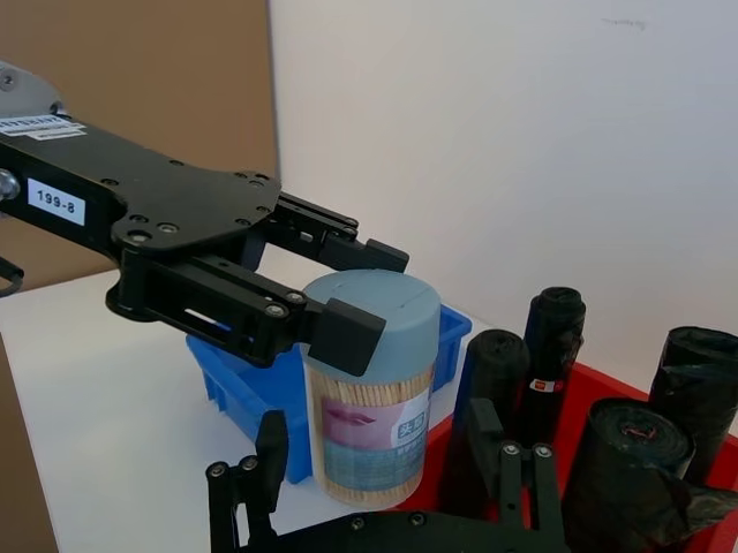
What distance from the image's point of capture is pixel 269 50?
2.515 ft

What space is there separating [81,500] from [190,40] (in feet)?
2.068

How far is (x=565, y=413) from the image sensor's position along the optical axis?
0.423 metres

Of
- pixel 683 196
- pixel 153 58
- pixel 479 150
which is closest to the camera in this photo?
pixel 683 196

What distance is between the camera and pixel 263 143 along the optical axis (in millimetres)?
826

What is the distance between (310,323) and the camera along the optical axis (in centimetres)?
13.3

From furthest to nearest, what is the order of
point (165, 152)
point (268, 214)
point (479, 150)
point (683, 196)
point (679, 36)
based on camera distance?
point (165, 152)
point (479, 150)
point (683, 196)
point (679, 36)
point (268, 214)

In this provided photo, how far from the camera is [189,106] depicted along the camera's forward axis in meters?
0.719

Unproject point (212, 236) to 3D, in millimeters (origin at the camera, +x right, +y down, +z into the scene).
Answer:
(-46, -12, 137)

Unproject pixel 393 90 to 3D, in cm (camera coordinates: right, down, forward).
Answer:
(3.5, -24.7, 59.8)

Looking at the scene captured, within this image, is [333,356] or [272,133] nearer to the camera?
[333,356]

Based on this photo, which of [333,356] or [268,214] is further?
[268,214]

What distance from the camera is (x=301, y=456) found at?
36.1 cm

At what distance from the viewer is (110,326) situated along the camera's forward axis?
0.575 meters

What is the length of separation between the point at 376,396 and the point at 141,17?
70.9 cm

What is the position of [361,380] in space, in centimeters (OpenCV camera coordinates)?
(-0.2, 3.3, 14.3)

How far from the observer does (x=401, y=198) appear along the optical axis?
2.145ft

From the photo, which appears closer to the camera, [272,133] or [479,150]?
[479,150]

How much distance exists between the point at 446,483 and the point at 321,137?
58.5 centimetres

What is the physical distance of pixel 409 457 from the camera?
16.5cm

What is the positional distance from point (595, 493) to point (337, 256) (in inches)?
6.61

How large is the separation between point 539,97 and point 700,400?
32.0cm

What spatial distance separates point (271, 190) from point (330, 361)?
80 millimetres
